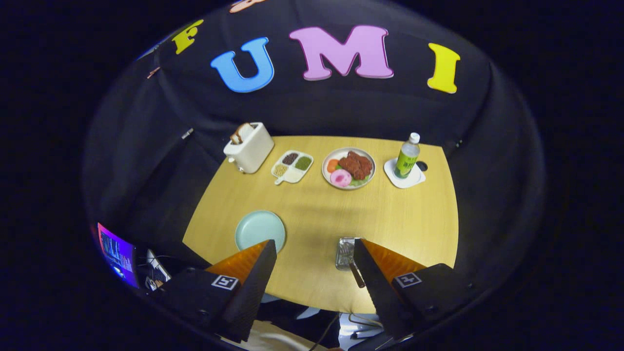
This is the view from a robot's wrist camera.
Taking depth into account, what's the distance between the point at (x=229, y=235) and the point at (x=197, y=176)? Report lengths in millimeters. 777 millimeters
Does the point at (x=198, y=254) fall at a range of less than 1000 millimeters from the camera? yes
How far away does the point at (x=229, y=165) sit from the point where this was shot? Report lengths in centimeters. That's 81.4 centimeters.
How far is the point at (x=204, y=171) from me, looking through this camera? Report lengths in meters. Somewhere near 1.038 meters.
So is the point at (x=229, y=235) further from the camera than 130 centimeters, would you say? no
